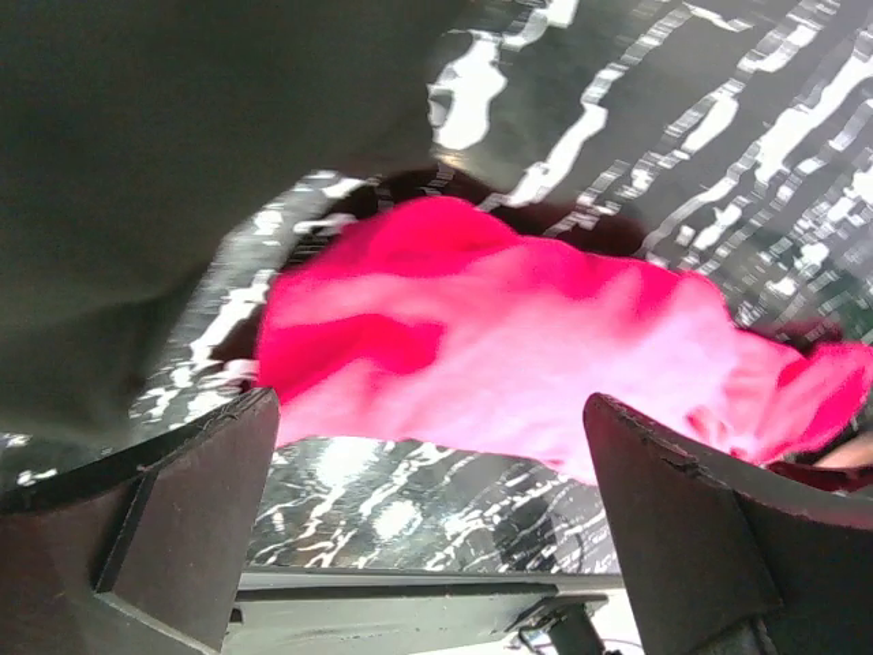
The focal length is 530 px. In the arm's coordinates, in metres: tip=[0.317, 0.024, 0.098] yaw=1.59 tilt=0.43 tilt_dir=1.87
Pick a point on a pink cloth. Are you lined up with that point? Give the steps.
Pink cloth: pixel (444, 328)
Spot straight below the gripper: (369, 288)
Offset right in the picture ~ 0.022 m
Offset up in the picture ~ -0.014 m
Picture right, in the arm's axes = (cos(yaw), sin(yaw)) = (cos(1.59), sin(1.59)) = (-0.019, 1.000)
Picture up, in the arm's axes = (-sin(yaw), cos(yaw)) = (-1.000, -0.019)
Move = offset right * picture right + offset up * picture up = 0.022 * (-0.019, 1.000) + (-0.014) * (-1.000, -0.019) = (0.014, 0.022) m
Goal = tip + move = (0.317, 0.024) + (0.014, 0.022) = (0.331, 0.046) m
Length of the move = sqrt(0.014**2 + 0.022**2) = 0.026 m
Lined up (within 0.02 m)? 0.026 >= 0.02, so no
